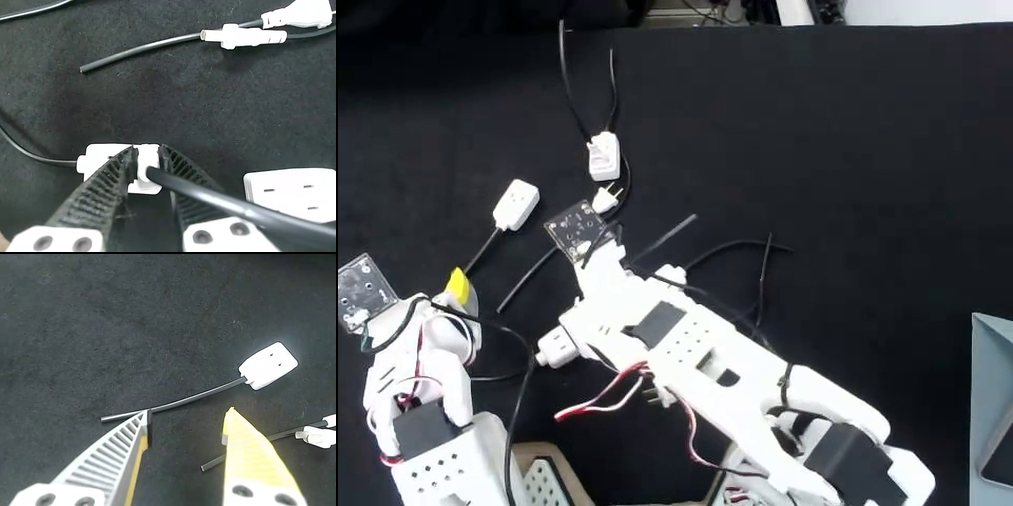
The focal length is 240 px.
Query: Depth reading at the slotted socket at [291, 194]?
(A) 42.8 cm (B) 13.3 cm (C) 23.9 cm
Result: B
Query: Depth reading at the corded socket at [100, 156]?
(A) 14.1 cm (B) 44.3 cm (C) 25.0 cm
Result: A
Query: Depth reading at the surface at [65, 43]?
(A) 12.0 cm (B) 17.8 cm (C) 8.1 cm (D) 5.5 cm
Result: B
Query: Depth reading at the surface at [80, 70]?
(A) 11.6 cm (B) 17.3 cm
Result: B
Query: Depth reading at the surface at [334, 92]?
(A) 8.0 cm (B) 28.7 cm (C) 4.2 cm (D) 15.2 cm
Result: D
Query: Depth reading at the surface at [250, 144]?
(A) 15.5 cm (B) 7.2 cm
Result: A
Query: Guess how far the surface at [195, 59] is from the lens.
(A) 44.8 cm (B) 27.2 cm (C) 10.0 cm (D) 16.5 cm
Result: D
